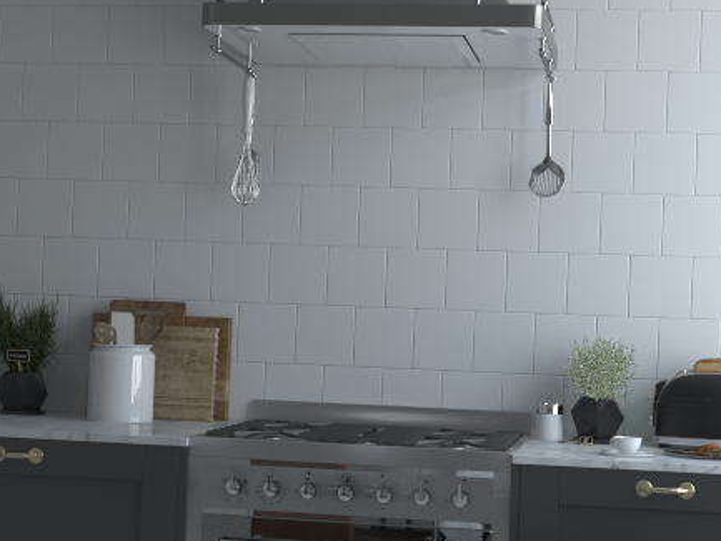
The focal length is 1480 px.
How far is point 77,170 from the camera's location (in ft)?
14.0

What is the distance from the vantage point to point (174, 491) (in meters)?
3.55

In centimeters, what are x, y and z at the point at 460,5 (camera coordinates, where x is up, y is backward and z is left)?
(63, -351, -24)

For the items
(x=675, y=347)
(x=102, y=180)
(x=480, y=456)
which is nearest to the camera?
(x=480, y=456)

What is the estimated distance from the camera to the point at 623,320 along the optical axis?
397 centimetres

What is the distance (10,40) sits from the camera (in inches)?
170

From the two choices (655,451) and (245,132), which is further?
(245,132)

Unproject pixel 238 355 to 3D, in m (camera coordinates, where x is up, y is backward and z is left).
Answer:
(-0.24, -4.17, 0.34)

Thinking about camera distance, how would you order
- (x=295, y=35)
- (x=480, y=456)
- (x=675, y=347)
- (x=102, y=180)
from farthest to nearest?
(x=102, y=180) > (x=675, y=347) > (x=295, y=35) > (x=480, y=456)

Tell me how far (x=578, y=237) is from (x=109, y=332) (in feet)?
4.23

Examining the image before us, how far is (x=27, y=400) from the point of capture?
13.5ft

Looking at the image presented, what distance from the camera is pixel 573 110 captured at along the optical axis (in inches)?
158

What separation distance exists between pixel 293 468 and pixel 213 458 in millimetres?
197

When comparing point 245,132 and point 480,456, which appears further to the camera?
point 245,132

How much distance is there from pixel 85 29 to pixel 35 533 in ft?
4.89

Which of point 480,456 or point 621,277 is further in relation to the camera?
point 621,277

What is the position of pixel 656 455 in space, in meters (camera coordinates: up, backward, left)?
(-0.44, -3.52, -0.71)

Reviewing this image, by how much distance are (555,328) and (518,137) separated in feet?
1.75

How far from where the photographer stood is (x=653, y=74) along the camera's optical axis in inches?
157

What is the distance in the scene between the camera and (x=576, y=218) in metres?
4.01

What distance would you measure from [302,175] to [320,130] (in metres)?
0.14

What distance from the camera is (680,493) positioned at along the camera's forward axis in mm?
3323

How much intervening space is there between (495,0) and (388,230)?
0.79 m
